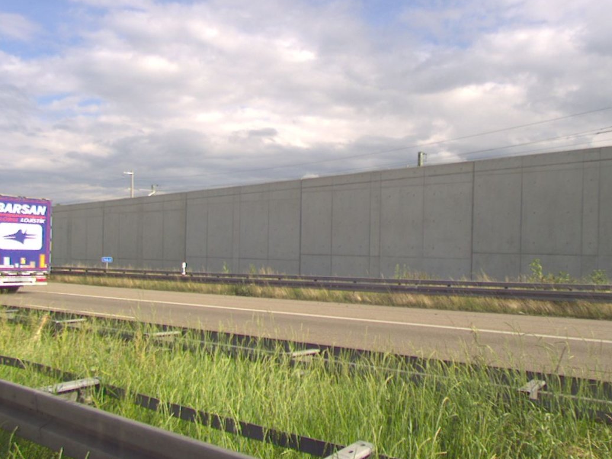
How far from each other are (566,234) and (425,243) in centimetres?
624

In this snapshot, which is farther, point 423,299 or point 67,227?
point 67,227

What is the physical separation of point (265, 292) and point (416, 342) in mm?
14436

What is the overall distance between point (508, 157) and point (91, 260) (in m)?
33.4

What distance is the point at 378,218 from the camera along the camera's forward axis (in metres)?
29.0

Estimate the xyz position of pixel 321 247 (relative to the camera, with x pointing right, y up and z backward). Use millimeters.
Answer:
(860, -967, -31225)

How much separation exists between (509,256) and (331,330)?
45.9ft

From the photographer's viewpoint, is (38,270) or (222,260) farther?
(222,260)

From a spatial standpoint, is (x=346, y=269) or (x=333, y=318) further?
(x=346, y=269)

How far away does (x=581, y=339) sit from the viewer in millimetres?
11853

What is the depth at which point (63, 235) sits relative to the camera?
76.7 ft

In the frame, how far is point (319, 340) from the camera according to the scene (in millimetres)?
11161

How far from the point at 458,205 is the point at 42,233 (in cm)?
1724

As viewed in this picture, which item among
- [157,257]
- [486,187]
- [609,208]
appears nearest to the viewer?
[609,208]

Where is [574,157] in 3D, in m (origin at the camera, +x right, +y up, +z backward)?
(10.54, 2.74, -23.11)

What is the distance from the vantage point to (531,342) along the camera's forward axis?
11.2m

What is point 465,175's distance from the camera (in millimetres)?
26015

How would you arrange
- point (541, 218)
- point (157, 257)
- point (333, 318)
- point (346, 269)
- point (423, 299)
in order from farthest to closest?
point (157, 257), point (346, 269), point (541, 218), point (423, 299), point (333, 318)

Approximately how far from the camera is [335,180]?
1211 inches

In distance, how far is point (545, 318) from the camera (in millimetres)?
16738

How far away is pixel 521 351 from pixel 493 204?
16.0 meters

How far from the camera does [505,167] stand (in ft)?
81.8

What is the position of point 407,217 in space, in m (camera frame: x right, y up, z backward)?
(4.80, 0.54, -27.90)
